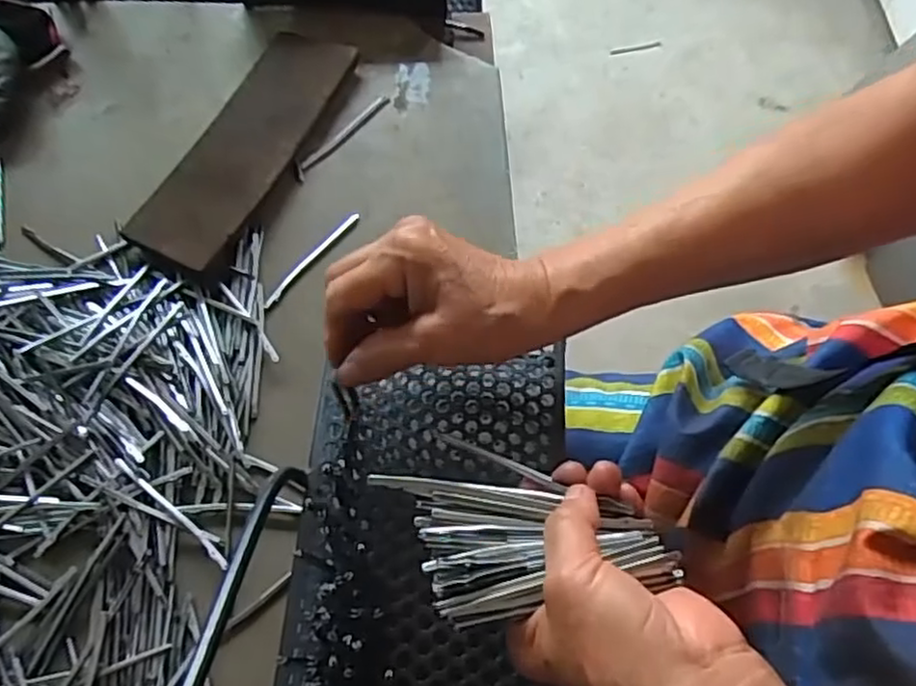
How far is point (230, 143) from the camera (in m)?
0.562
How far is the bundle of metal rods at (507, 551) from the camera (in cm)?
31.7
